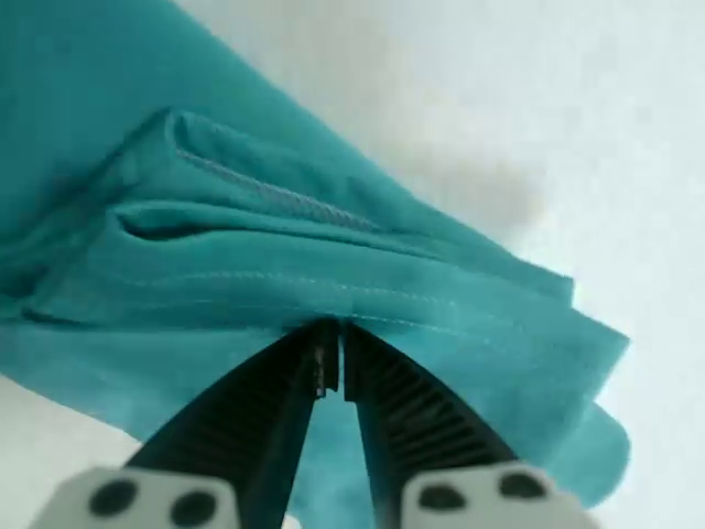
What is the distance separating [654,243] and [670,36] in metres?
0.053

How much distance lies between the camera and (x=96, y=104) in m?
0.117

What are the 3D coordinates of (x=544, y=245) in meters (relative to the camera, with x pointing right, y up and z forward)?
(0.051, 0.006, 0.139)

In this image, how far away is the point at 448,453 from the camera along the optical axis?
85mm

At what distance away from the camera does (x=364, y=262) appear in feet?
0.428

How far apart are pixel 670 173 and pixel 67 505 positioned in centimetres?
14.9

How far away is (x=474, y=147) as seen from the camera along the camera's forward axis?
0.128 meters

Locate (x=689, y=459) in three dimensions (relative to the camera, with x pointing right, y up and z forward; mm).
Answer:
(111, -66, 170)

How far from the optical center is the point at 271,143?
0.403 feet

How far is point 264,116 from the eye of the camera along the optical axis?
0.122 metres

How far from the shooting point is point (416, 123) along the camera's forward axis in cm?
12.5

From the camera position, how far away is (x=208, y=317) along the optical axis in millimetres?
135

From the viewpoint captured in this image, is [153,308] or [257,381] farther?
[153,308]

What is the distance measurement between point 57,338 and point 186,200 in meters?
0.052

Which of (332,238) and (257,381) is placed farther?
(332,238)

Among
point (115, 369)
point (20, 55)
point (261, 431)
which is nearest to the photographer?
point (261, 431)

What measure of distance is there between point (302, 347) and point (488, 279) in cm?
5.3

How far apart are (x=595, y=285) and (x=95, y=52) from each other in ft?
0.468

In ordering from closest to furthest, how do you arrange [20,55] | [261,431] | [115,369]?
[261,431]
[20,55]
[115,369]

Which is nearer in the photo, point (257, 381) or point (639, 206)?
point (257, 381)

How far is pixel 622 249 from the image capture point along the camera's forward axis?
14.0 cm

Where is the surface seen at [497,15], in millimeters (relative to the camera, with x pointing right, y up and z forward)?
(31, 58, 115)

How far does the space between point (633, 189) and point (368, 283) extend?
0.075 metres
